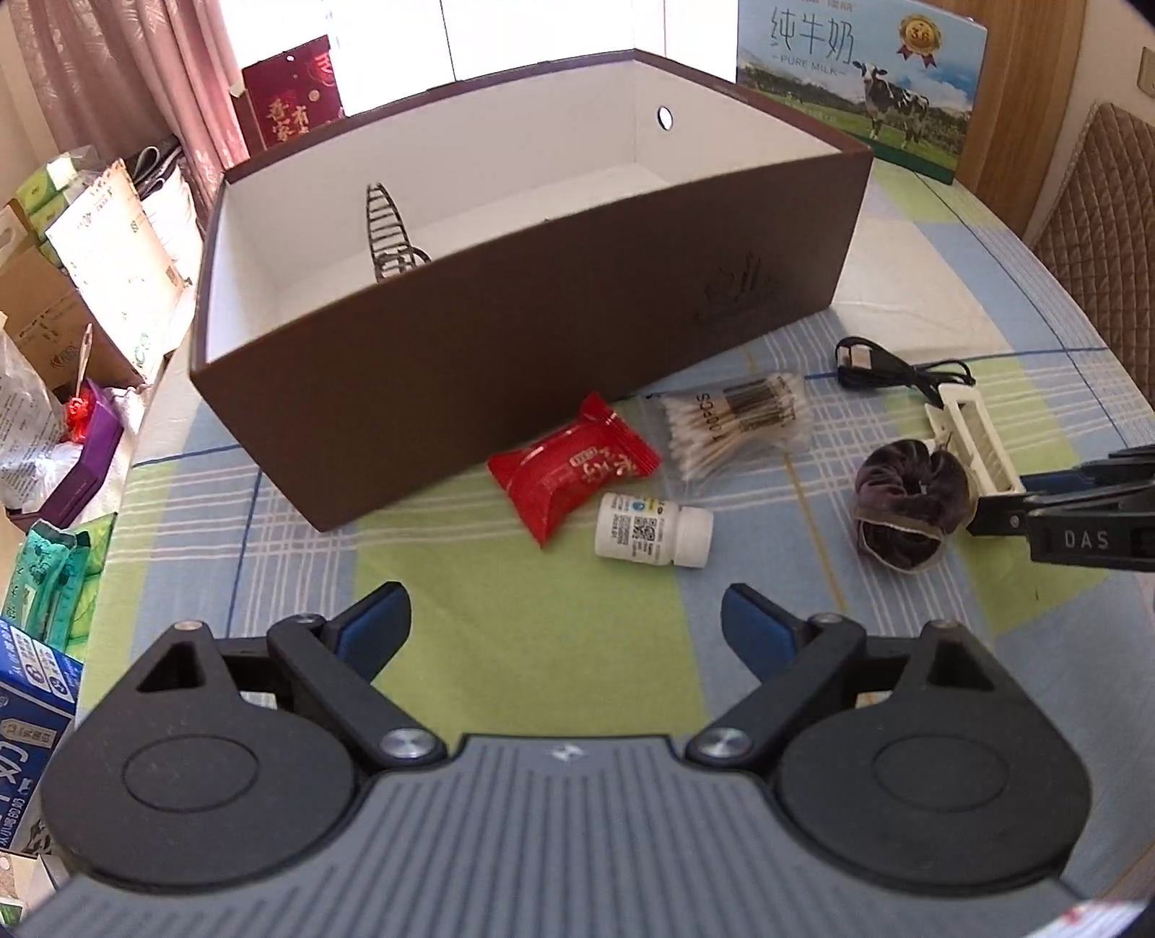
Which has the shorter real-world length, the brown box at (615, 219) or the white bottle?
the white bottle
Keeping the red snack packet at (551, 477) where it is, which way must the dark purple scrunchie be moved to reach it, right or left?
left
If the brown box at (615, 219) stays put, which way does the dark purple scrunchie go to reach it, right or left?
left
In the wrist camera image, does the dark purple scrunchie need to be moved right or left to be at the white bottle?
left
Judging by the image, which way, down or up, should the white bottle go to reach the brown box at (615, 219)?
up
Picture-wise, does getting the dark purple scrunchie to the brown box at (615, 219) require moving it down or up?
up
